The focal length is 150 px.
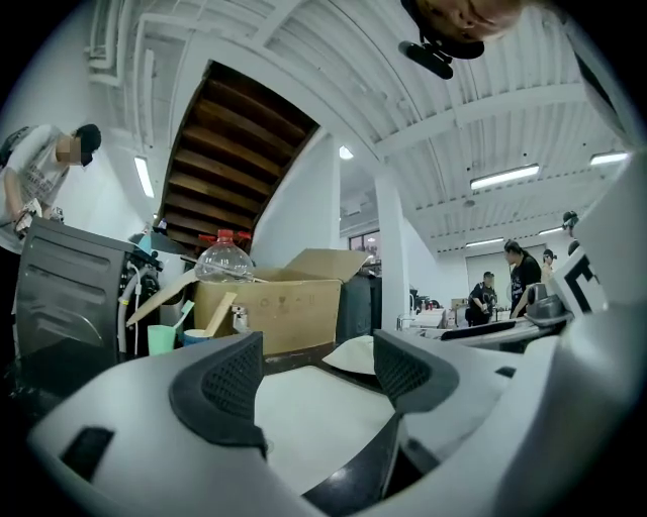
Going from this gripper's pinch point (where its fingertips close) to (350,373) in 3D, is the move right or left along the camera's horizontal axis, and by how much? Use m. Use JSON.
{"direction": "right", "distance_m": 0.068}

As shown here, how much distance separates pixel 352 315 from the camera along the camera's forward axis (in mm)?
1191

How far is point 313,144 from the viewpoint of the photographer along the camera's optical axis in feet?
5.374

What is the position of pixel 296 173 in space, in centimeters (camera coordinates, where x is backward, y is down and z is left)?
(-178.8, -109.6, 32.9)

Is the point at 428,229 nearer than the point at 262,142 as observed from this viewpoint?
No

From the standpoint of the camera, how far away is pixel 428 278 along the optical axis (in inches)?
210.06

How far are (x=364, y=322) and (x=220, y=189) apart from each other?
84.30 inches

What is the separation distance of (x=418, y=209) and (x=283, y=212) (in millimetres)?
2903

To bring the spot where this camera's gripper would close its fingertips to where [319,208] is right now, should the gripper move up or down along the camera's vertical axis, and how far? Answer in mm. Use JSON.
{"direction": "up", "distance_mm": 476}

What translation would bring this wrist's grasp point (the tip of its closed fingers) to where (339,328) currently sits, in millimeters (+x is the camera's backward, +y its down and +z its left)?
(-1048, 509, -125)

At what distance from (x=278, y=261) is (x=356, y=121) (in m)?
1.804

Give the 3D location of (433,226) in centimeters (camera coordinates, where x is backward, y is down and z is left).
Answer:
(-360.2, -87.9, -302.1)

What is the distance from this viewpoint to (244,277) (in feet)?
1.872

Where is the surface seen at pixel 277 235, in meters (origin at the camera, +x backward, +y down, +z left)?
(-1.747, -0.271, 0.530)

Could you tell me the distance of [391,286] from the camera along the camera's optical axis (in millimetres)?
1504

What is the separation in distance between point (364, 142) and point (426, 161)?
44.64 inches

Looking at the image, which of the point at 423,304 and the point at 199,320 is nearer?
the point at 199,320

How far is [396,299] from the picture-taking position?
1.434 m

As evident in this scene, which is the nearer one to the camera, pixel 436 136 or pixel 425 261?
pixel 436 136

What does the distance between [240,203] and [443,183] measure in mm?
3209

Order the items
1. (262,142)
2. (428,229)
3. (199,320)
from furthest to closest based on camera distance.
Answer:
(428,229) > (262,142) > (199,320)

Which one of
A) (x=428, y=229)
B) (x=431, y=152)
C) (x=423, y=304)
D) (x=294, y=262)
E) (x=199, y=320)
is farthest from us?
(x=428, y=229)

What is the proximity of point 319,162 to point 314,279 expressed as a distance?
1.271 meters

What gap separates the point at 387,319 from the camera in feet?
4.739

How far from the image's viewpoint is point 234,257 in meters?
0.561

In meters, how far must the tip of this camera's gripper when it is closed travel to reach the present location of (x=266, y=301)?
0.403

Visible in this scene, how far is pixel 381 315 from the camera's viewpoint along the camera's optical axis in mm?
1609
